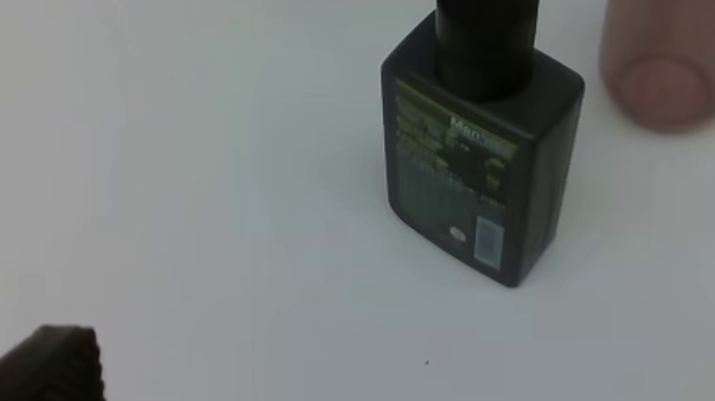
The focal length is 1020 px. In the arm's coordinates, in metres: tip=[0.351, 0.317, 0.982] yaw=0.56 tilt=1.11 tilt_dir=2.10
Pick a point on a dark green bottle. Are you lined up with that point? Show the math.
Dark green bottle: at (481, 132)
Spot straight below the gripper: below the picture
Gap right in the picture ≈ 0.031 m
Gap up in the picture ≈ 0.148 m
Picture right, in the arm's axes = (cos(yaw), sin(yaw)) = (cos(0.56), sin(0.56)) = (0.847, 0.531)
Picture up, in the arm's axes = (-sin(yaw), cos(yaw)) = (-0.531, 0.847)
Move = gap right * picture right + gap up * picture up = 0.031 * (0.847, 0.531) + 0.148 * (-0.531, 0.847) = (-0.052, 0.142) m
Goal = tip + move = (0.351, 0.317) + (-0.052, 0.142) = (0.299, 0.459) m
Distance to move = sqrt((-0.052)^2 + 0.142^2) = 0.151 m
Lined up (within 0.02 m)? 0.151 >= 0.02, so no
